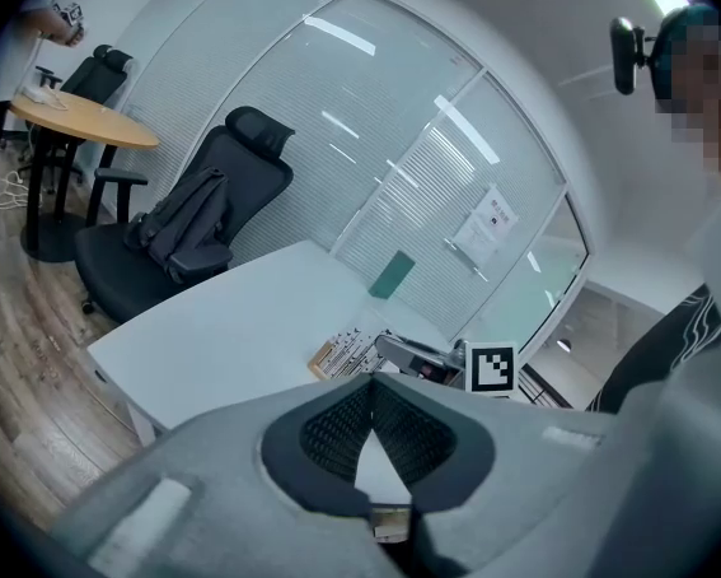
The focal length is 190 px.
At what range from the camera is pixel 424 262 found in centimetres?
112.6

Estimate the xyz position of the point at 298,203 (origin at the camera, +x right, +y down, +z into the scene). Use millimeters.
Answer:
(-352, -474, 992)

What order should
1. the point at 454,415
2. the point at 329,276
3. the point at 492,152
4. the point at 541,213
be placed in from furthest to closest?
the point at 541,213 > the point at 492,152 > the point at 329,276 > the point at 454,415

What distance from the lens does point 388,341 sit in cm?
27.0

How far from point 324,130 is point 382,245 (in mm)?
730

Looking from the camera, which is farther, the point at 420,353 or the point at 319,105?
the point at 319,105

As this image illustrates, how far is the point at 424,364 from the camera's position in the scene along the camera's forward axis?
9.15 inches

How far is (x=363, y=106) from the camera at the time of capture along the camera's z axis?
2.676ft

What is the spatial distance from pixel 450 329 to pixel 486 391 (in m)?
1.239

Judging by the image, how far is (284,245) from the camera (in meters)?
1.066

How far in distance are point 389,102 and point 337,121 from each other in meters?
0.324

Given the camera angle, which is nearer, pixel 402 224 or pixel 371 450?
pixel 371 450

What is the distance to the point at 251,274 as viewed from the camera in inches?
16.75

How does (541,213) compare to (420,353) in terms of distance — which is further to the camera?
(541,213)

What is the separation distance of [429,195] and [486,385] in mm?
1071

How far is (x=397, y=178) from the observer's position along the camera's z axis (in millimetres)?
959

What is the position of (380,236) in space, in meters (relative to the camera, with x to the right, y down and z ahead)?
(0.114, -0.302, 1.062)

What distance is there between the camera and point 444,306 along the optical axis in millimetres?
1231

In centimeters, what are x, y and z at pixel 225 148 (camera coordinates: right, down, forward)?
(-64.7, -64.6, 67.5)

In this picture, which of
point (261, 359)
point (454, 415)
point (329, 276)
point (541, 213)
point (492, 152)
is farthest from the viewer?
point (541, 213)

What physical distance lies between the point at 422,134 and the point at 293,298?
3.669 ft

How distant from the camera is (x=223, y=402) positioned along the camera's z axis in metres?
0.182

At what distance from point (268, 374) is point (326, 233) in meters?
0.914
